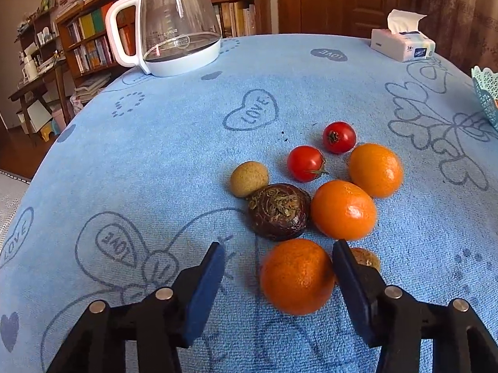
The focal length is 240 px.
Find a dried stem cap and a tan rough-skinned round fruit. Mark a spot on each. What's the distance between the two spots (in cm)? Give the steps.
Dried stem cap: pixel (279, 211), depth: about 14.4 cm
Tan rough-skinned round fruit: pixel (248, 178), depth: about 16.4 cm
Gap in the image plane: about 2.9 cm
Depth gap = 16.4 - 14.4 = 2.0 cm
Total distance = sqrt(gap in the image plane^2 + depth gap^2) = sqrt(2.9^2 + 2.0^2) = 3.5 cm
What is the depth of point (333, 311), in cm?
11.8
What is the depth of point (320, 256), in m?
0.11
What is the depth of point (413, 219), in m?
0.16
